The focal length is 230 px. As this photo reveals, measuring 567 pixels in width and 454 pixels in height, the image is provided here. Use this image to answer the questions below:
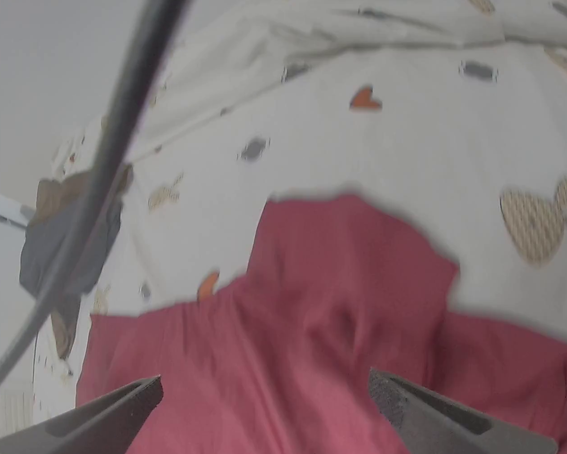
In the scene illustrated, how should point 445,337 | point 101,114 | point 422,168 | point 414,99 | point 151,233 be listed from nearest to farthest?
point 445,337
point 422,168
point 414,99
point 151,233
point 101,114

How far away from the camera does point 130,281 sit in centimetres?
32.1

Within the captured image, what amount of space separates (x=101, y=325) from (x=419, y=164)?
19.85 inches

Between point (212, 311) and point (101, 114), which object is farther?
point (101, 114)

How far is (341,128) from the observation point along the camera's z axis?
246 mm

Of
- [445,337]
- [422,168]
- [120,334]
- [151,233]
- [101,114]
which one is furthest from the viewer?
[101,114]

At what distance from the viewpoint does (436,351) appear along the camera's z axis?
0.382ft

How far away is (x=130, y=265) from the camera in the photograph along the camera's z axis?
0.34 meters

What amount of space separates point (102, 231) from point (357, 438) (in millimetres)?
522

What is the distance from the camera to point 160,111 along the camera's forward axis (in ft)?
1.46

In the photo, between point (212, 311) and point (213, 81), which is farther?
point (213, 81)

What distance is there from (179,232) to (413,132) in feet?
0.98

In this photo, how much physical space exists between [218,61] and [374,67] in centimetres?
25.1

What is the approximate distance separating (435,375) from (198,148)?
1.387ft

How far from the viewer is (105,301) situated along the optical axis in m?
0.34

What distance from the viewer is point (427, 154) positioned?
0.613ft

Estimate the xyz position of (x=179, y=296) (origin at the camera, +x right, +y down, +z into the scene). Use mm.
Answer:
(-124, 80, 251)

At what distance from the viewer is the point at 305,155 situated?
0.25 metres

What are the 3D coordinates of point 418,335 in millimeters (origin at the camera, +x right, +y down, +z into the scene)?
(84, 63, 122)

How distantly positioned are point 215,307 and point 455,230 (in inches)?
8.18

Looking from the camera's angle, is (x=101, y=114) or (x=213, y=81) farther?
(x=101, y=114)

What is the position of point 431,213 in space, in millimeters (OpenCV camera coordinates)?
(114, -14, 166)

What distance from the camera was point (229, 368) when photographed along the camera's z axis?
0.551 ft
